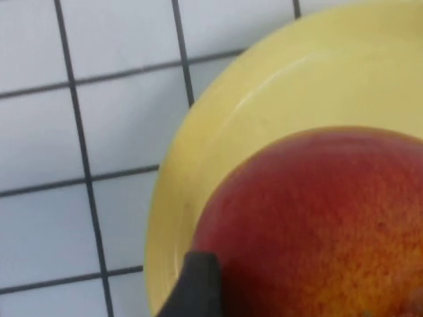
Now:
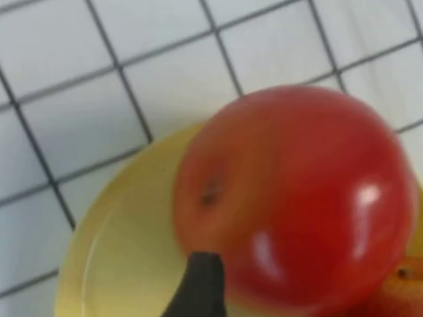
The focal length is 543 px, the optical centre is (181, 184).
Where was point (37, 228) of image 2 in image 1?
[165, 118]
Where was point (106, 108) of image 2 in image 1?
[265, 12]
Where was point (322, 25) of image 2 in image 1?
out of view
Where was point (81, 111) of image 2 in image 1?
[238, 11]
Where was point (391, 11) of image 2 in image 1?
out of view
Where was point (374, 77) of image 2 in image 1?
out of view
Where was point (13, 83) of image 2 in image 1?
out of view
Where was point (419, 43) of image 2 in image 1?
out of view
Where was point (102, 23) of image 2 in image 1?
out of view
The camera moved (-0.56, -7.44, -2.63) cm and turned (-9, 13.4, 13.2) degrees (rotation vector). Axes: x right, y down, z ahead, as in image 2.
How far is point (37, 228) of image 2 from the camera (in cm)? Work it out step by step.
Same point in image 1: (165, 118)
Lens distortion: small
Corrected for the turn = (165, 118) rotated by (9, -13.4, -13.2) degrees = (6, 46)
Shift in y = 46 - 228 = -182 px
Pixels from centre = 46 - 184 = -138 px
Depth = (focal length · move down - pixels from centre · move ahead) / shift = (543 · (-7.44) - (-138) · (-2.63)) / (-182) = (-4039.92 - 362.94) / (-182) = -4402.86 / (-182) = 24.2 cm
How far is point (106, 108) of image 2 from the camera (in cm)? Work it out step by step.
Same point in image 1: (265, 12)
Lens distortion: small
Corrected for the turn = (265, 12) rotated by (9, -13.4, -13.2) degrees = (85, -88)
Shift in y = -88 - 108 = -196 px
Pixels from centre = -88 - 184 = -272 px
Depth = (focal length · move down - pixels from centre · move ahead) / shift = (543 · (-7.44) - (-272) · (-2.63)) / (-196) = (-4039.92 - 715.36) / (-196) = -4755.28 / (-196) = 24.3 cm
